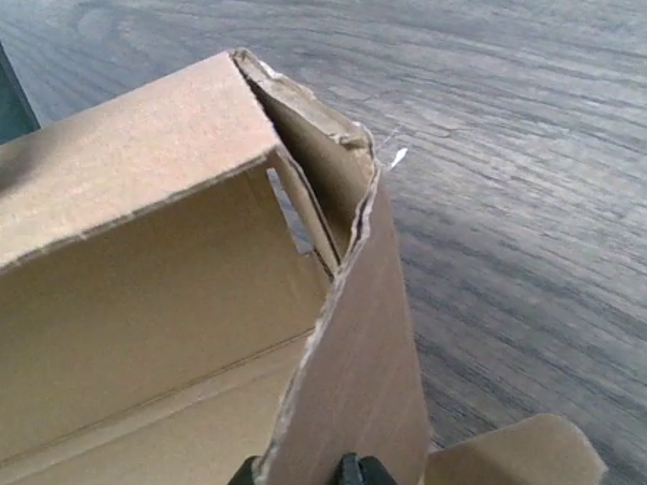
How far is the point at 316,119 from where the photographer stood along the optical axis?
0.335 feet

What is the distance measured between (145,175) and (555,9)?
238mm

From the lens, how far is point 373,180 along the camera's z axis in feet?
0.305

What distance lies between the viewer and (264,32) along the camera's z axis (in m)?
0.315

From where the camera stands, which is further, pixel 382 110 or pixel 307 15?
pixel 307 15

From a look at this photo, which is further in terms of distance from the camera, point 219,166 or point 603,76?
point 603,76

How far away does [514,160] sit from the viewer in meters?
0.211

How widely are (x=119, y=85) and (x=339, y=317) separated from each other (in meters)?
0.274

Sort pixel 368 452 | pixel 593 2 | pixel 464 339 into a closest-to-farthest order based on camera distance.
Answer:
pixel 368 452 → pixel 464 339 → pixel 593 2

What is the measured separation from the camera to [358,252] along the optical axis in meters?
0.088

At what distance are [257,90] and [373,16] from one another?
0.681 feet

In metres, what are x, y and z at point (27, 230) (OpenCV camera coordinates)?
(-0.048, -0.002, 0.090)

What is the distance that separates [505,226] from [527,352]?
0.157 ft

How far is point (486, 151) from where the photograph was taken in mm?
217

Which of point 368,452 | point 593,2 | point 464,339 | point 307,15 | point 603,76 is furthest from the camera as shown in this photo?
point 307,15

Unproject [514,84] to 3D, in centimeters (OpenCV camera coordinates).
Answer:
(7.7, -6.4, 24.0)

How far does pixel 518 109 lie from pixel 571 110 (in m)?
0.019

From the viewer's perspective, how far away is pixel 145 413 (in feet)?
0.547

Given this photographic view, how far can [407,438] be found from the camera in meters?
0.125

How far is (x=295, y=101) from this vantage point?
4.23 inches

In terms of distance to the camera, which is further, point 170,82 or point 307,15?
point 307,15

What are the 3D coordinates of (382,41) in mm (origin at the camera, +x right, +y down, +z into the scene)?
(28, -96, 283)
